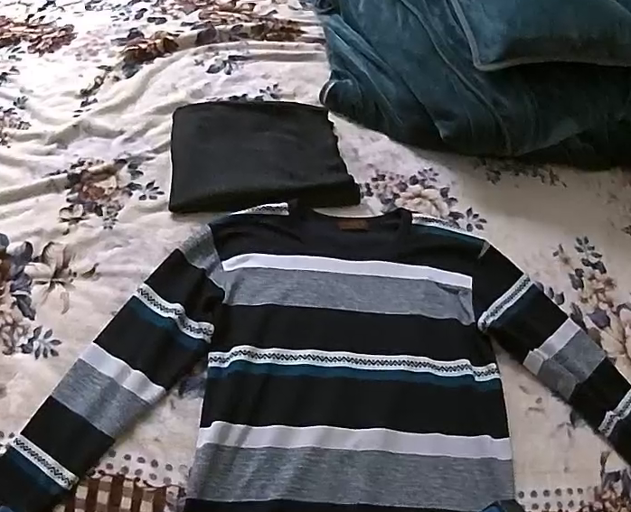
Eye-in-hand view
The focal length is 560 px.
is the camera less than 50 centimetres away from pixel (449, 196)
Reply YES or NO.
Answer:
NO.
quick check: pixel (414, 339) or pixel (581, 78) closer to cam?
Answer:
Pixel (414, 339).
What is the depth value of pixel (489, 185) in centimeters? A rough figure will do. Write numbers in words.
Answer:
Ninety-eight centimetres.
